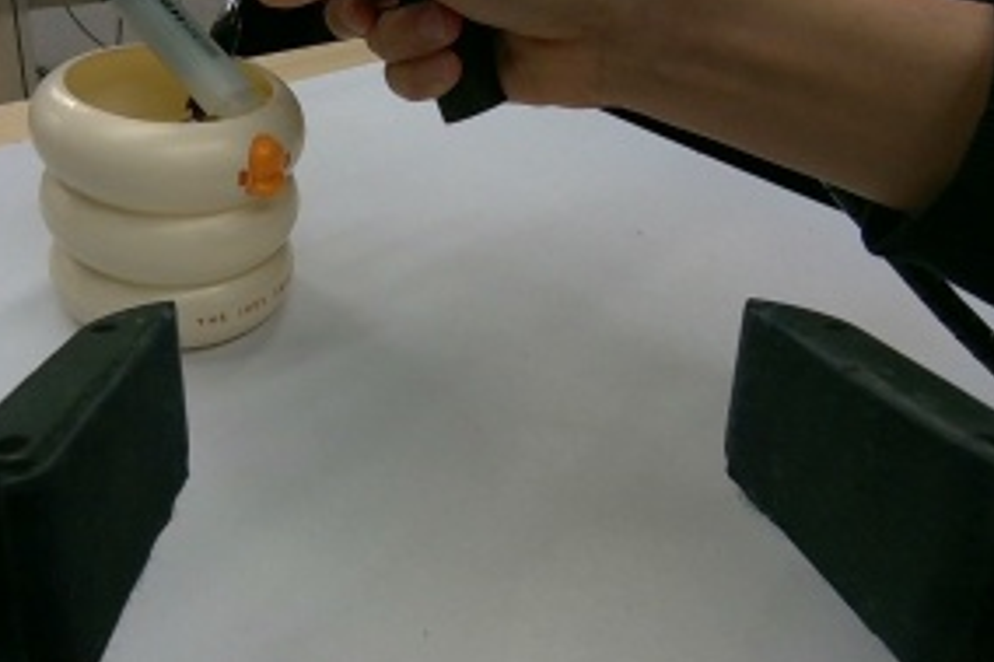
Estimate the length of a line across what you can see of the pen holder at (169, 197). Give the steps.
Physical span ~ 9.5 cm
Opposite edges: (43, 188), (295, 208)
Apparent span = sqrt((295 - 43)**2 + (208 - 188)**2) = 253 px
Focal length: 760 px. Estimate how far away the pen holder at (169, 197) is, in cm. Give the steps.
Depth = focal length * physical span / apparent span = 760 * 9.5 / 253 = 28.5 cm
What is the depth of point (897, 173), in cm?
23.1
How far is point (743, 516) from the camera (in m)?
0.287
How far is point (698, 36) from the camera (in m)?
0.225
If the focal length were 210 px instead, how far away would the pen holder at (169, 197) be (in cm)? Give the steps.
Depth = focal length * physical span / apparent span = 210 * 9.5 / 253 = 7.9 cm
